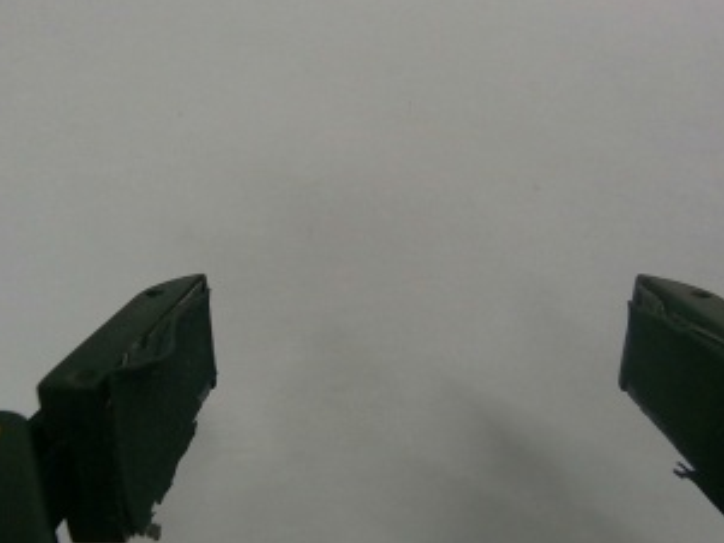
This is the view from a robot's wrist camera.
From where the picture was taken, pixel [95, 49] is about 0.18 m away.
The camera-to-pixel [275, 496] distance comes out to 0.11 m.
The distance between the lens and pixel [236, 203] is 0.15 m.
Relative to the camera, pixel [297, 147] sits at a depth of 0.16 m.
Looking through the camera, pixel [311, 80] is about 0.18 m away.
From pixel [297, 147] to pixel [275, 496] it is 0.10 m.
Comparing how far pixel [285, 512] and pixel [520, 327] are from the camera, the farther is pixel [520, 327].
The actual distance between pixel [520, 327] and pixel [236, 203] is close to 0.09 m.
